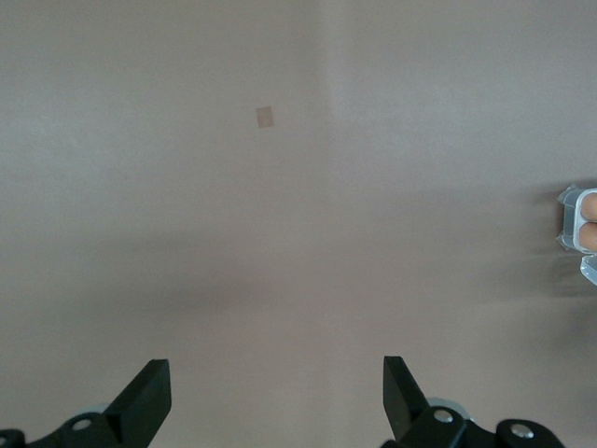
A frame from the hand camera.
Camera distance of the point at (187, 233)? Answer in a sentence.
The camera is separated from the point at (187, 233) by 570mm.
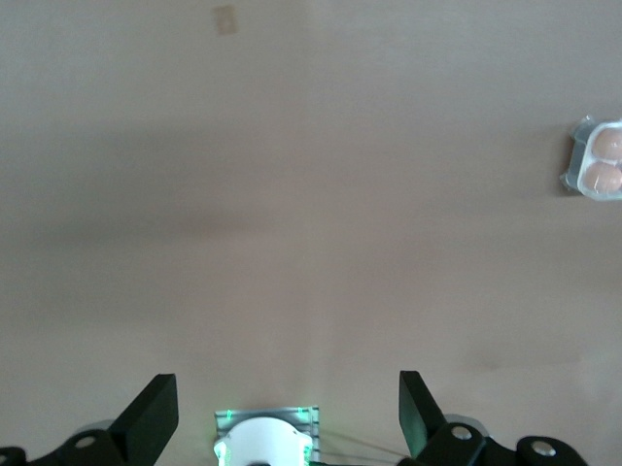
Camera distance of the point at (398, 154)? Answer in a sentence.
The camera is separated from the point at (398, 154) by 520mm.
